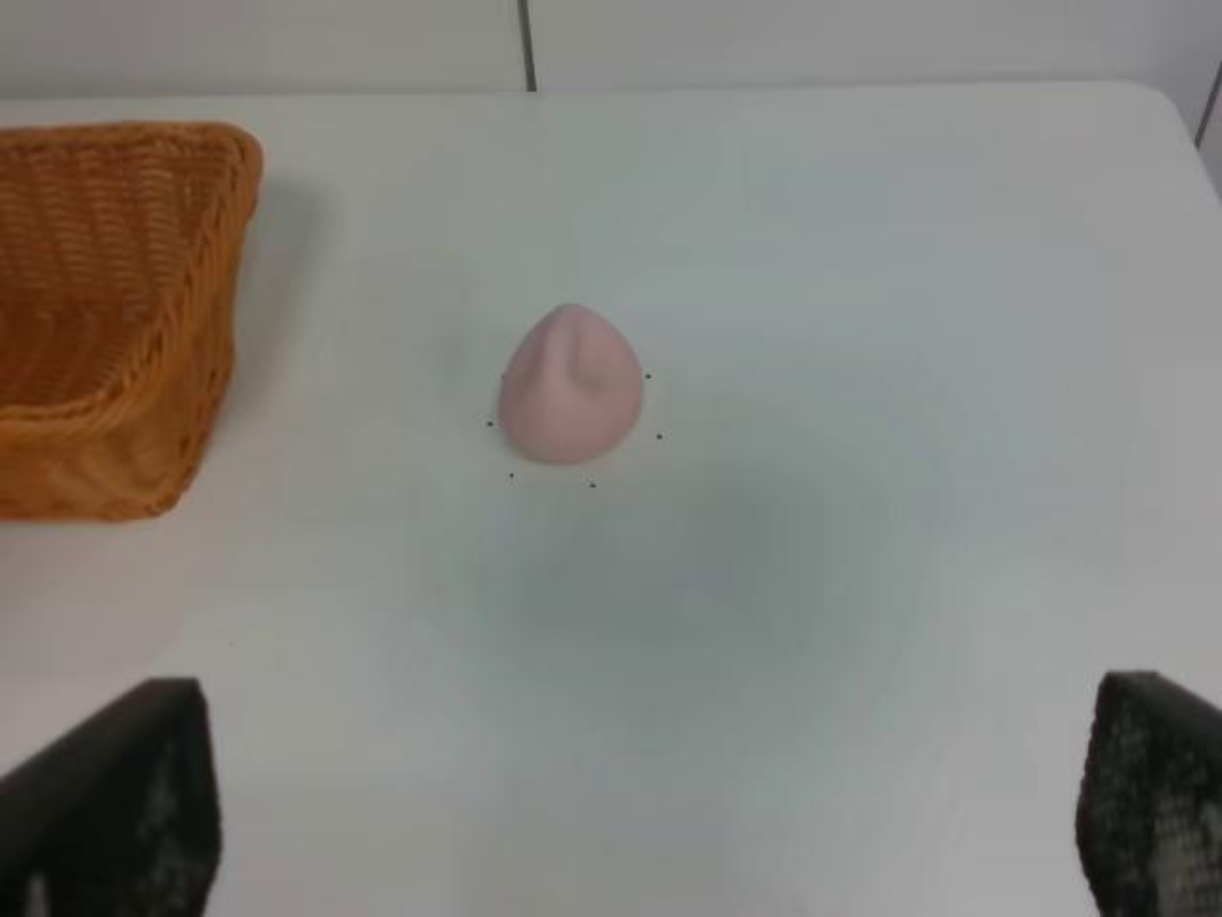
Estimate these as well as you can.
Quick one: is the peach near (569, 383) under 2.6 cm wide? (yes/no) No
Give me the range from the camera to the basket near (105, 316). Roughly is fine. Approximately 56 cm.
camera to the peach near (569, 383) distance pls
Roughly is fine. It's 48 cm away.
